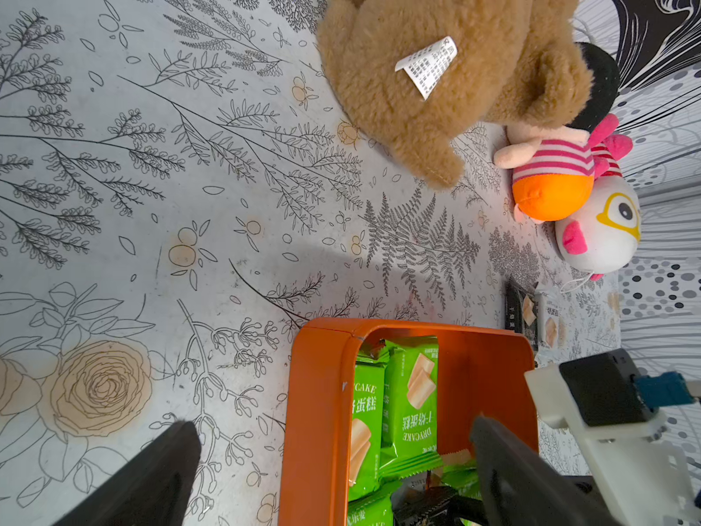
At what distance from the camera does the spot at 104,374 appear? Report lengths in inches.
~4.9 inches
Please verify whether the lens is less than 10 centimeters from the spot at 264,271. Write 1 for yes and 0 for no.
0
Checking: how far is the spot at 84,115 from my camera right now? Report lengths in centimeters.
~13.0 centimeters
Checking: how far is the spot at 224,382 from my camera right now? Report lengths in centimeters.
~15.7 centimeters
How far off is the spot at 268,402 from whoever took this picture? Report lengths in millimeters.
~171 millimeters
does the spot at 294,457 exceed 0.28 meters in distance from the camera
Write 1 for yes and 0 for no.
0
